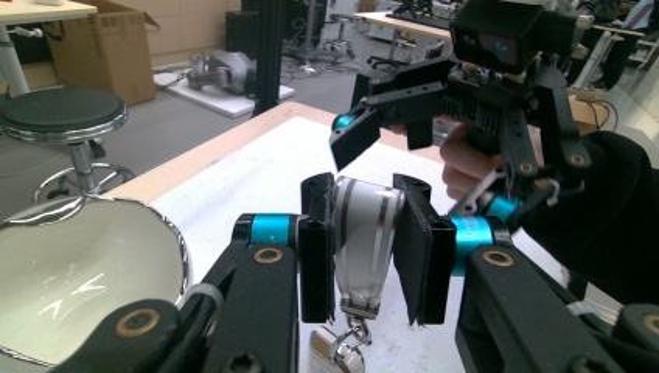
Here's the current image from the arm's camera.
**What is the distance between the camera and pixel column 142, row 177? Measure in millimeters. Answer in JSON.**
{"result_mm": 499}

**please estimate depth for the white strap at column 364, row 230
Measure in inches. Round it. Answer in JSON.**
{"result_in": 4}

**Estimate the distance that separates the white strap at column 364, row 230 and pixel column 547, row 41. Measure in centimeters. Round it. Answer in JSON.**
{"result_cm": 14}

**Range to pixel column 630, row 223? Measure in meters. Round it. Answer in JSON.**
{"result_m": 0.23}

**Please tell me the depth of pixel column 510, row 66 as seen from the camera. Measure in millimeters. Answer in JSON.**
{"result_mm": 176}

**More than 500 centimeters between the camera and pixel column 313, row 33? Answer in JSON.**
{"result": false}

